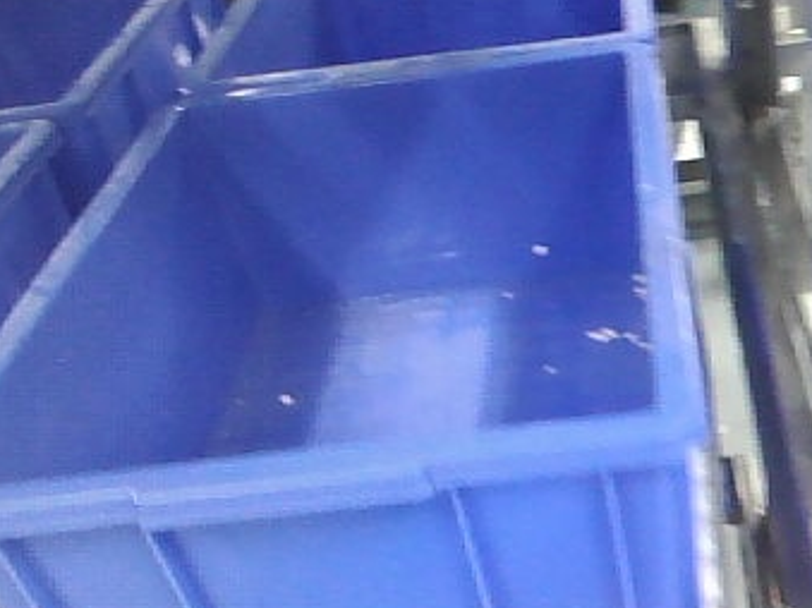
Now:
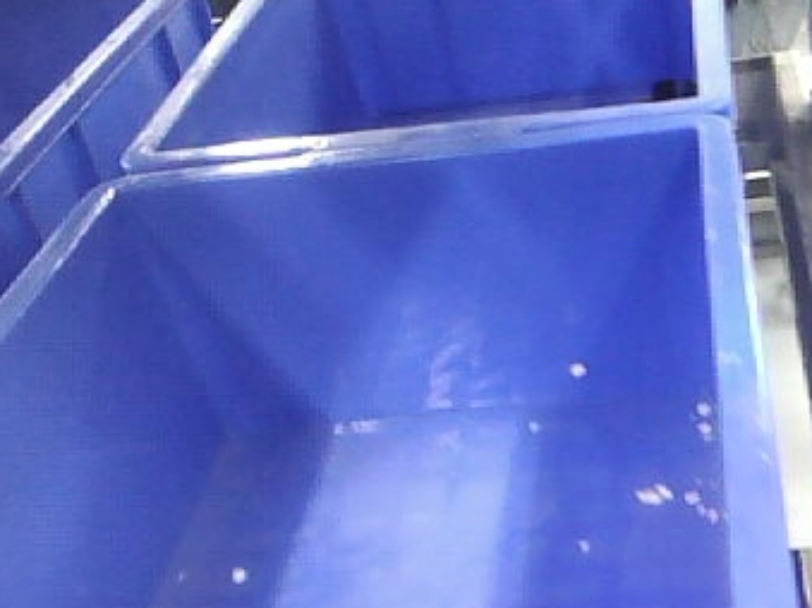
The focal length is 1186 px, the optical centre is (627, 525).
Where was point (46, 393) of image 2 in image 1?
[150, 249]
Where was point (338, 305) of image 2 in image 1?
[352, 198]
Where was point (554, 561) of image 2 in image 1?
[527, 381]
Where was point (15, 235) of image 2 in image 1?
[92, 150]
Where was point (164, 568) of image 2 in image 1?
[227, 398]
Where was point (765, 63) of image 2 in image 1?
[685, 28]
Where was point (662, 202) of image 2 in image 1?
[601, 111]
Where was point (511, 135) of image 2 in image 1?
[485, 60]
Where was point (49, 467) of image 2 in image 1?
[155, 303]
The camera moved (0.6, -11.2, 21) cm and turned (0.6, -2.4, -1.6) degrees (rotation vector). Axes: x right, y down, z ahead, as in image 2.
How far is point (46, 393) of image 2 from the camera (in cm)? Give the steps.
Match in image 1: (150, 249)
Lens distortion: small
With the camera's turn undone = (150, 249) rotated by (-0.6, 2.4, 1.6) degrees = (215, 254)
Disparity in x = 215 − 46 = 169 px
Pixels from centre = 215 − 627 = -412 px
Depth = (focal length × move right − pixels from centre × move ahead) / disparity = (1186 × 0.6 − (-412) × 21) / 169 = (711.6 − (-8652)) / 169 = 9363.6 / 169 = 55.4 cm
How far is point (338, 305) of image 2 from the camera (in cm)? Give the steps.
Match in image 1: (352, 198)
Lens distortion: small
With the camera's turn undone = (352, 198) rotated by (-0.6, 2.4, 1.6) degrees = (413, 207)
Disparity in y = 207 − 305 = -98 px
Pixels from centre = 207 − 525 = -318 px
Depth = (focal length × move down − pixels from centre × move ahead) / disparity = (1186 × (-11.2) − (-318) × 21) / (-98) = (-13283.2 − (-6678)) / (-98) = -6605.2 / (-98) = 67.4 cm
